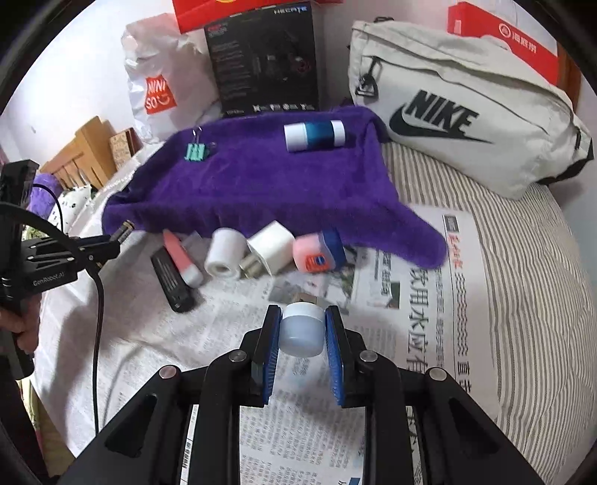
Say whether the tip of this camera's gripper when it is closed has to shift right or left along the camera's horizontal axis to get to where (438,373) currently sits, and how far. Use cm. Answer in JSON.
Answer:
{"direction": "right", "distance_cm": 4.6}

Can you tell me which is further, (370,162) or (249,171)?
(249,171)

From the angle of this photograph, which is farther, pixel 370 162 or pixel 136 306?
pixel 370 162

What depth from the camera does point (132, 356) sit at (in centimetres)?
13.5

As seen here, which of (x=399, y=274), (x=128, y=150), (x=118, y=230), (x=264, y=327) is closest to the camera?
(x=264, y=327)

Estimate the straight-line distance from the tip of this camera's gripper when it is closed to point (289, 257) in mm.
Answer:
57

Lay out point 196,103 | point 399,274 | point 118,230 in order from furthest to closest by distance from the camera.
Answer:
point 196,103, point 118,230, point 399,274

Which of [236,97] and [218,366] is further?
[236,97]

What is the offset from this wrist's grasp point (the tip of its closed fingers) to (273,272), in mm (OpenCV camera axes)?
(-24, -22, 46)

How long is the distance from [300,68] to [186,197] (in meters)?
0.298

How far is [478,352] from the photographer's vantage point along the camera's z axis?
0.118m

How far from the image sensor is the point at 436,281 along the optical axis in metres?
0.157

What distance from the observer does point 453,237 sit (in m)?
0.175

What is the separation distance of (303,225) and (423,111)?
22.3 centimetres

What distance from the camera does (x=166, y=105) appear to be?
12.81 inches

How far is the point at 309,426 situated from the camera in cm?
10.8

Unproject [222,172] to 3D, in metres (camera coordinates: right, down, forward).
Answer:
(-0.106, -0.106, 0.273)

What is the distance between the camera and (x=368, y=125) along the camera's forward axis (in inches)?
10.18

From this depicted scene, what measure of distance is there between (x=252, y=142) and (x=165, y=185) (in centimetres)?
14.6

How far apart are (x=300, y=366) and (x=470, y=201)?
25.1 cm

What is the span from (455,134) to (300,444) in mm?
340

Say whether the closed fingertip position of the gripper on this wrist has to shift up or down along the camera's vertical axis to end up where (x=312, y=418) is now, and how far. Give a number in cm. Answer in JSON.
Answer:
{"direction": "down", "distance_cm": 6.1}

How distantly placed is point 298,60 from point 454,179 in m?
0.320

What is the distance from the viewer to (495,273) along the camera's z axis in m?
0.155

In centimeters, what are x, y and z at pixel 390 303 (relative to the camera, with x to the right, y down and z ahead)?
(6.3, 3.6, 15.4)

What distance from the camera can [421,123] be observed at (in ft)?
0.764

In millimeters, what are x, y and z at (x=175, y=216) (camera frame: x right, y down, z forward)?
(-127, -37, 200)
